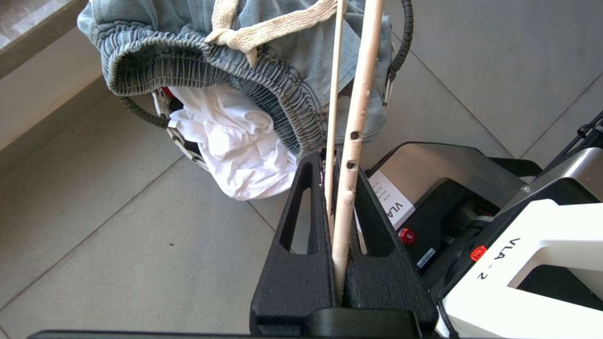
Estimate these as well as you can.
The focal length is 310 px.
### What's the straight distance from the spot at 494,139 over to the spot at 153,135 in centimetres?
roughly 91.2 centimetres

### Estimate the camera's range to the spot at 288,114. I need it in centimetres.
roughly 38.5 centimetres

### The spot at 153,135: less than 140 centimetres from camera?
yes

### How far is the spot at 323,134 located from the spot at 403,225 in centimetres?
roughly 24.5 centimetres

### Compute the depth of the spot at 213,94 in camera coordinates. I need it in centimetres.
roughly 43.4 centimetres

